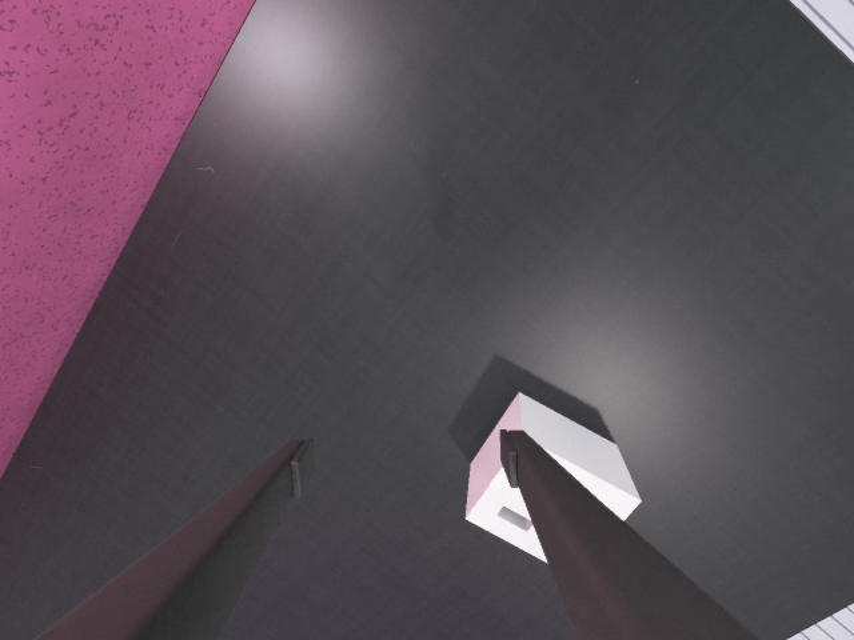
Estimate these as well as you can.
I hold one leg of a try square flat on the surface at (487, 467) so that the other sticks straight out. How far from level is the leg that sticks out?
0 deg
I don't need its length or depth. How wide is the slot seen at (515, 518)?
0.8 cm
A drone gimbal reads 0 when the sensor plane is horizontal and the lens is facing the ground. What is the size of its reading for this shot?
19 deg
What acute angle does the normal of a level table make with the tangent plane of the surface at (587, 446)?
0 deg
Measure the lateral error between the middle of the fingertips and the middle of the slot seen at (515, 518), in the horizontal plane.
9.6 cm
